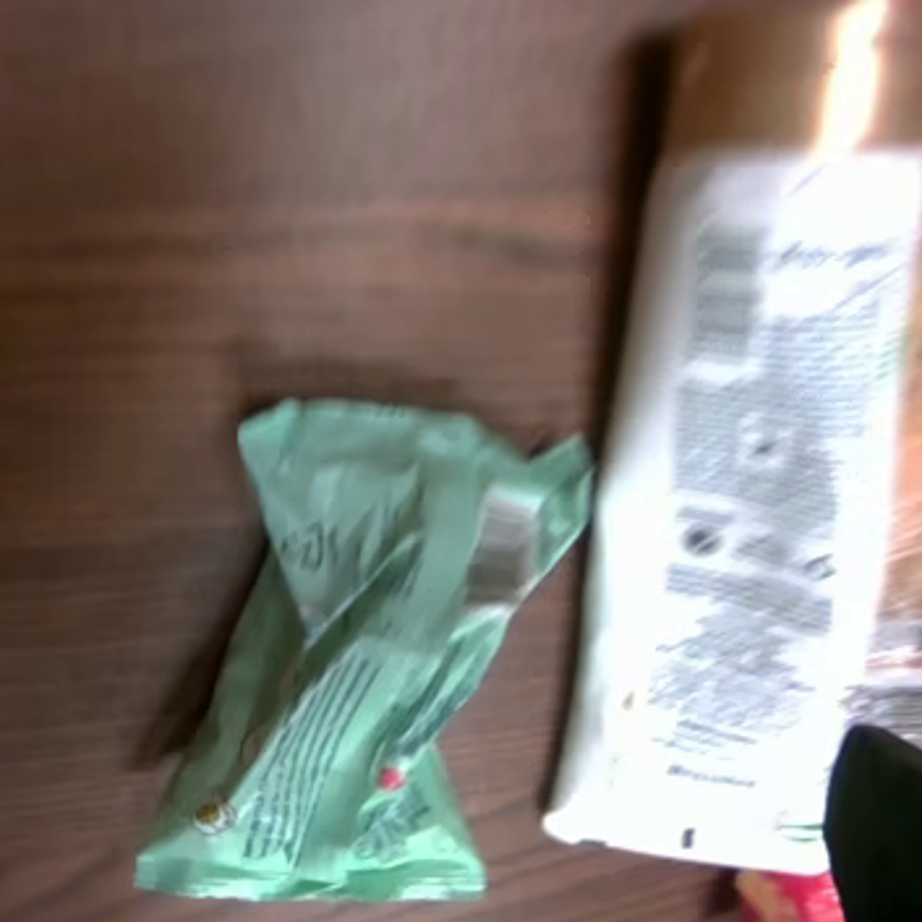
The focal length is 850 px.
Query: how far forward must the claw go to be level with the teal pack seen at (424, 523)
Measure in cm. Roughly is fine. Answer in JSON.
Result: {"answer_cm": 9}
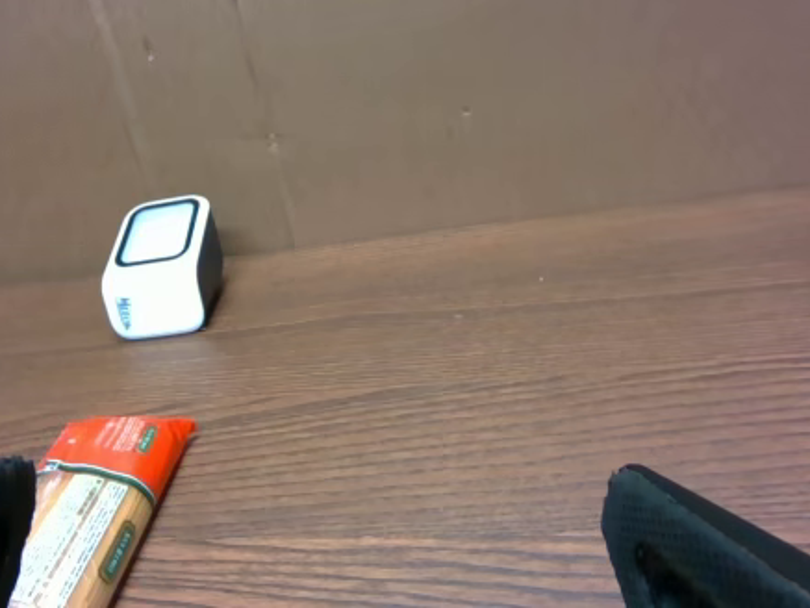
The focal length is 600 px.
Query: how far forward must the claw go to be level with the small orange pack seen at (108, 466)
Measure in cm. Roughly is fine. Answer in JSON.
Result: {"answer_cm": 20}
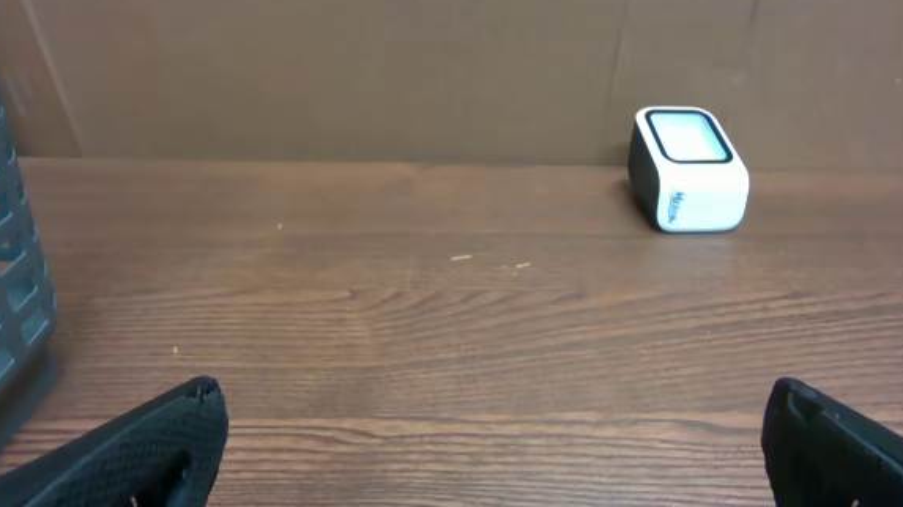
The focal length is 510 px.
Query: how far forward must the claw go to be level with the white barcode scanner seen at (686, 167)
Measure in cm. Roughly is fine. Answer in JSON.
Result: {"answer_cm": 38}
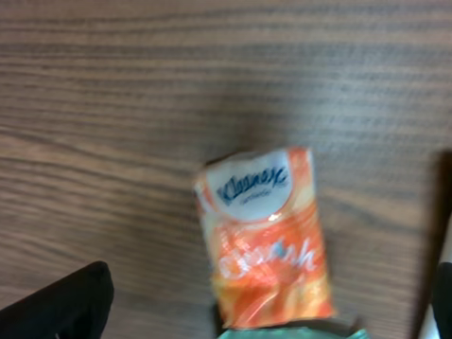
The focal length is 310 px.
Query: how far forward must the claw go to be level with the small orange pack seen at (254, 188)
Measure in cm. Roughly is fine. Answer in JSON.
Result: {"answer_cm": 4}
